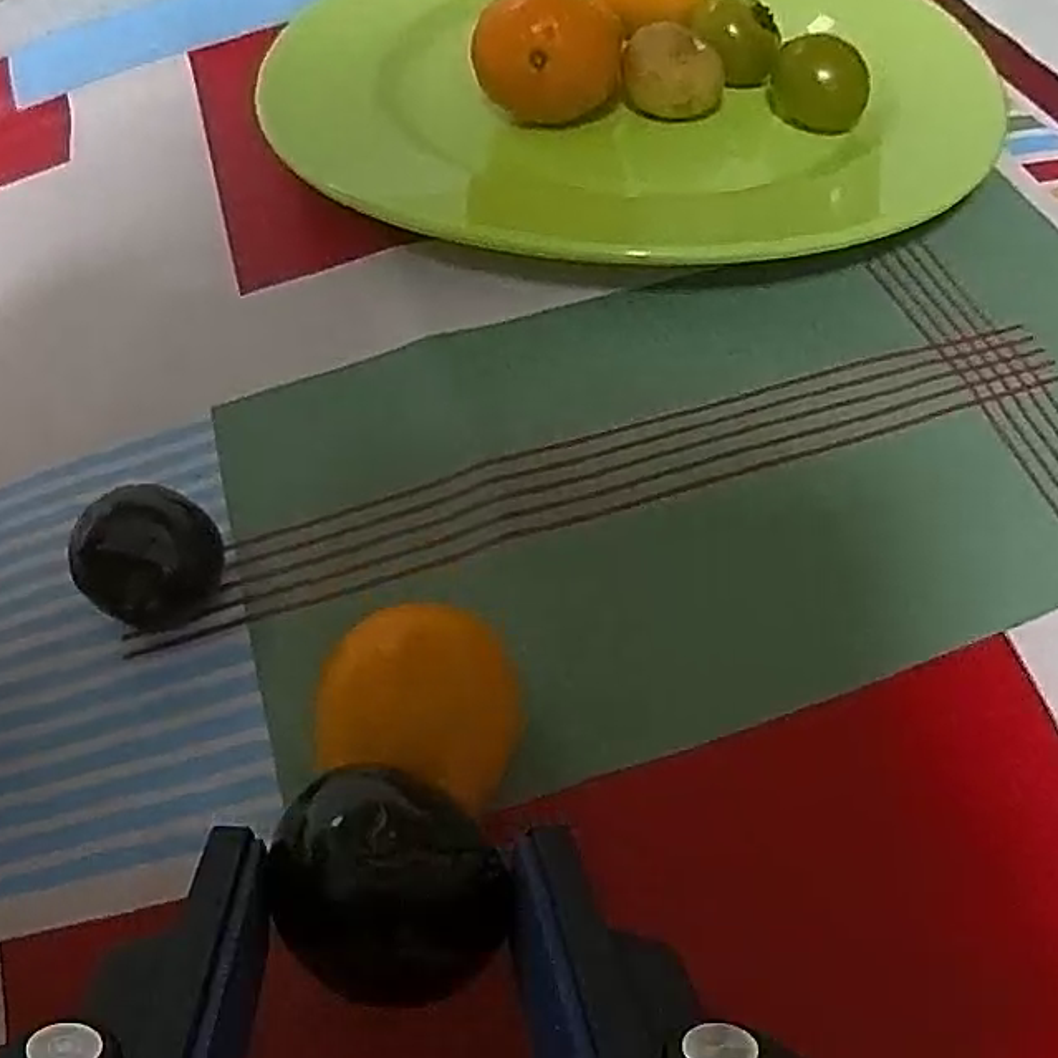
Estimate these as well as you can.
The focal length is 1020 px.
**Discarding the one that sits lower in the picture, which of the smaller orange at pixel (414, 686) or the dark round fruit at pixel (386, 888) is kept?**
the smaller orange

**Turn the image a quarter turn anticlockwise: which of the dark round fruit at pixel (386, 888) or the smaller orange at pixel (414, 686) is then nearer the left-hand edge?**
the smaller orange

